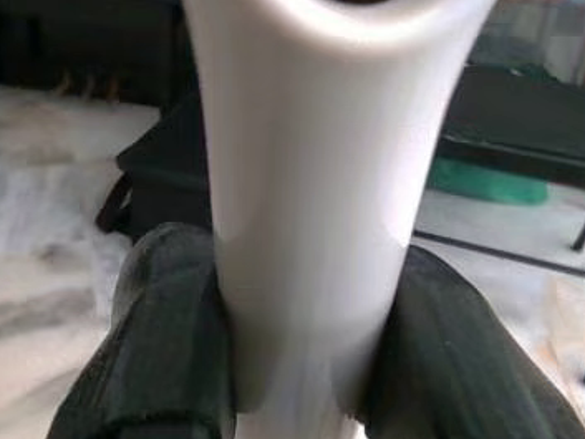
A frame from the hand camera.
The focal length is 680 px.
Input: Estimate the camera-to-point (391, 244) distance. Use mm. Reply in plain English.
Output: That's 69 mm.
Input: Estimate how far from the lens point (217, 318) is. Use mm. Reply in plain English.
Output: Somewhere near 77 mm.
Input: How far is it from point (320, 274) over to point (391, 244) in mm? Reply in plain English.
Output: The distance is about 8 mm.
